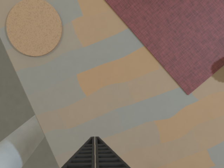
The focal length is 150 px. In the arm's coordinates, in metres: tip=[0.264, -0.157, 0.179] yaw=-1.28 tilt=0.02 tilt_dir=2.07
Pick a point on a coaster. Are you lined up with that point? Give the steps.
Coaster: at (34, 27)
Spot straight below the gripper: (95, 107)
Error right in the image ≈ -0.094 m
Error up in the image ≈ 0.130 m
Image right, in the arm's axes = (cos(yaw), sin(yaw)) = (cos(-1.28), sin(-1.28)) = (0.287, -0.958)
Image up, in the arm's axes = (-sin(yaw), cos(yaw)) = (0.958, 0.287)
Move = error right × image right + error up × image up = -0.094 × (0.287, -0.958) + 0.130 × (0.958, 0.287) = (0.098, 0.127) m
Goal = tip + move = (0.264, -0.157) + (0.098, 0.127) = (0.362, -0.030) m
Distance to move = √(0.098² + 0.127²) = 0.160 m
Lined up (within 0.02 m)? 0.160 ≥ 0.02, so no
